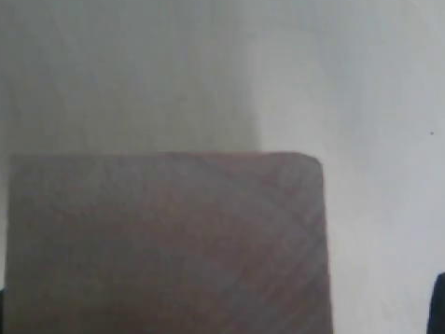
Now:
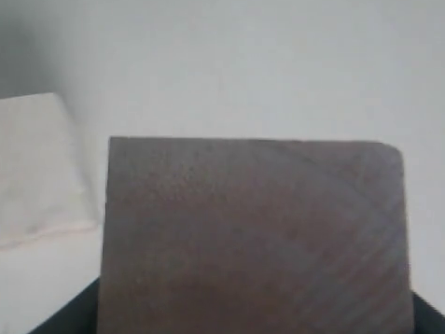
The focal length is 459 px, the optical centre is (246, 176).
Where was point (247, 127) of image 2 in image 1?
[273, 70]
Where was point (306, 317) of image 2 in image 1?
moved
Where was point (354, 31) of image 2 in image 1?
out of view
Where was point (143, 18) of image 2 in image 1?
out of view
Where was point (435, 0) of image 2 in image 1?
out of view
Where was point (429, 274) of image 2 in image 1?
out of view
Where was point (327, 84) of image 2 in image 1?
out of view
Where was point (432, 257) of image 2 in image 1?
out of view
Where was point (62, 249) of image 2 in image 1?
out of view
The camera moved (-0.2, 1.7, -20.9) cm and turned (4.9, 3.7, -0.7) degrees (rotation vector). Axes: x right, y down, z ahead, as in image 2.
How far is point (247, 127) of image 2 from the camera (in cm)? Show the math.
In image 1: (273, 70)
Lens distortion: small
Corrected for the turn = (273, 70) rotated by (-4.9, -3.7, 0.7) degrees = (244, 111)
Parallax in y = 111 - 127 = -16 px
Pixels from centre = 111 - 176 = -65 px
Depth = (focal length * move down - pixels from centre * move ahead) / parallax = (459 * 1.7 - (-65) * (-20.9)) / (-16) = (780.3 - 1358.5) / (-16) = -578.2 / (-16) = 36.1 cm
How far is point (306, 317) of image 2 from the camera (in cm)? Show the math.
In image 1: it moved, so can't triangulate
Depth ≈ 8.3 cm
